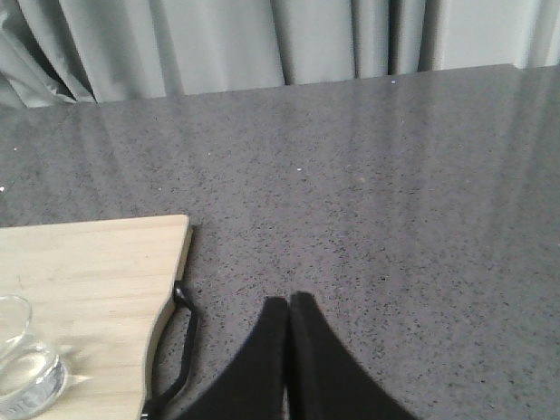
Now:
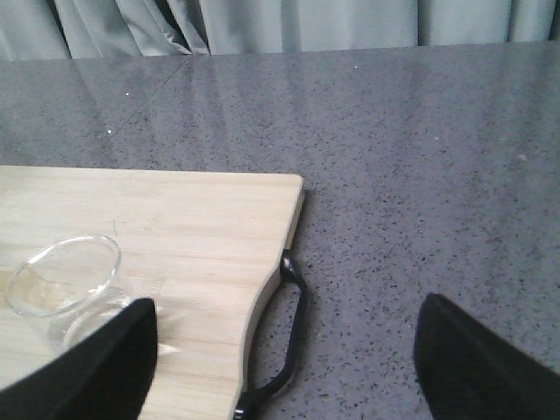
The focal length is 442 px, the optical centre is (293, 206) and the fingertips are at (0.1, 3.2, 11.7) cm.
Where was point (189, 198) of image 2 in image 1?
[88, 247]
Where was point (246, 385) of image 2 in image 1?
[151, 394]
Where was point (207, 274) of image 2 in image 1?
[109, 312]
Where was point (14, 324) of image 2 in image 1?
out of view
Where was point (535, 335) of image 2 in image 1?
[364, 318]
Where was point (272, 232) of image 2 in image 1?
[164, 267]
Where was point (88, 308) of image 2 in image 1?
[7, 356]
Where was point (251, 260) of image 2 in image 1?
[147, 294]
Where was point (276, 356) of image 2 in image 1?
[174, 368]
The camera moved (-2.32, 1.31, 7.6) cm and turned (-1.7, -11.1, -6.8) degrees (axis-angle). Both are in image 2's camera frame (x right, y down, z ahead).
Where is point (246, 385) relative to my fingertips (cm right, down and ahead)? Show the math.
Match in image 1: (151, 394)
Lens distortion: small
Corrected for the turn = (151, 394) rotated by (1.7, 11.1, 6.8) degrees = (223, 358)
Shift in y = 358 - 385 = -27 px
Pixels from centre = 358 - 206 = 152 px
Depth = (focal length * move down - pixels from centre * move ahead) / shift = (442 * 1.31 - 152 * 7.6) / (-27) = (579.02 - 1155.2) / (-27) = -576.18 / (-27) = 21.3 cm
Right of the camera = (x - centre x) * depth / focal length = (246 - 293) * 21.3 / 442 = -2.3 cm
Down from the camera = (y - centre y) * depth / focal length = (385 - 206) * 21.3 / 442 = 8.6 cm
Offset = (right, down, depth) - fingertips = (-2.3, 8.6, 21.3) - (0.1, 3.2, 11.7) = (-2.4, 5.4, 9.6) cm
Between the fingers? no
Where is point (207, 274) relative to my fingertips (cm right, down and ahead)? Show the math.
Match in image 1: (109, 312)
Lens distortion: small, but there's too little parallax to triangulate reliably
Depth by eye: about 27.1 cm
Right of the camera = (x - centre x) * depth / focal length = (207 - 293) * 27.1 / 442 = -5.3 cm
Down from the camera = (y - centre y) * depth / focal length = (274 - 206) * 27.1 / 442 = 4.2 cm
Offset = (right, down, depth) - fingertips = (-5.3, 4.2, 27.1) - (0.1, 3.2, 11.7) = (-5.4, 1.0, 15.4) cm
Between the fingers? no
